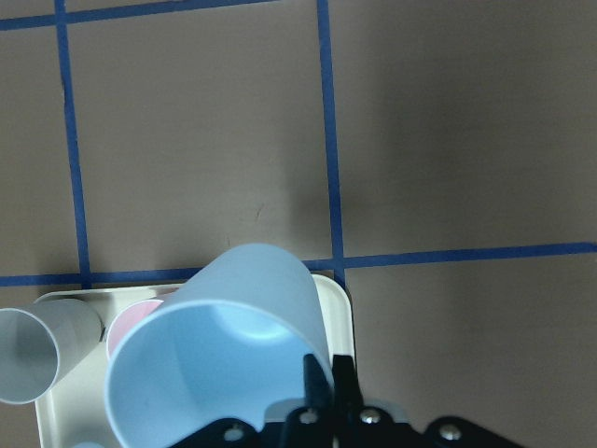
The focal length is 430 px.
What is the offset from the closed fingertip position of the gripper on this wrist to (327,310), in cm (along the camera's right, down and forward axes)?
(1.2, 1.9, 22.9)

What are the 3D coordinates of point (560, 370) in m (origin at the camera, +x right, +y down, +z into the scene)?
(0.231, 0.128, 0.384)

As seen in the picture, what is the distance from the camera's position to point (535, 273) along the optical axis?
14.94 inches

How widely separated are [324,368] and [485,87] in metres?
0.323

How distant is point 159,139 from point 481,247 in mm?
304

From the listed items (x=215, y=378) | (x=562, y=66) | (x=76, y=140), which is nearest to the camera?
(x=215, y=378)

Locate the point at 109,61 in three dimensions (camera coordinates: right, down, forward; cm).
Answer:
(-17.3, -14.9, 39.1)

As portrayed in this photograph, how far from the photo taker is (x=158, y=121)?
392mm

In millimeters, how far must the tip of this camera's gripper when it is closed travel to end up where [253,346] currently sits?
66

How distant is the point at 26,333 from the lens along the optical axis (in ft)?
1.247

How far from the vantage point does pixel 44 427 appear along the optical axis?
1.352 ft

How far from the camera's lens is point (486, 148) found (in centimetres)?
37.5

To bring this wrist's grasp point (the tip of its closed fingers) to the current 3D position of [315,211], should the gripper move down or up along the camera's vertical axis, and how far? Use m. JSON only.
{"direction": "up", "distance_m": 0.070}

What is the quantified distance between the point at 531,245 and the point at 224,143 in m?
0.286

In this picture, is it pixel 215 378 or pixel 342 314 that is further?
pixel 342 314

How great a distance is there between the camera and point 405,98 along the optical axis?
14.84 inches

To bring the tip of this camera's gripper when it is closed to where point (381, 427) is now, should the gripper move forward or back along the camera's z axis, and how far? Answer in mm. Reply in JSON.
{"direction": "back", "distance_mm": 51}

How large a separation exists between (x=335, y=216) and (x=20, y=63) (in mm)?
322

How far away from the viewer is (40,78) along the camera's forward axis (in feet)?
1.301

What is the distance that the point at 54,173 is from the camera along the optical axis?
0.401 meters

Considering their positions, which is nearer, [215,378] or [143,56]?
[215,378]

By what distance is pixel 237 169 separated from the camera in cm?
39.0

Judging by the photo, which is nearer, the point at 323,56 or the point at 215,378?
the point at 215,378

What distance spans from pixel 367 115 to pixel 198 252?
196mm

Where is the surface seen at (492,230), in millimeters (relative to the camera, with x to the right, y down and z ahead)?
(168, 4, 380)

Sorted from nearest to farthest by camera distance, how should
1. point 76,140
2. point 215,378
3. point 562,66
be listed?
point 215,378 → point 562,66 → point 76,140

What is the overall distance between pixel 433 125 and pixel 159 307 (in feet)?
0.989
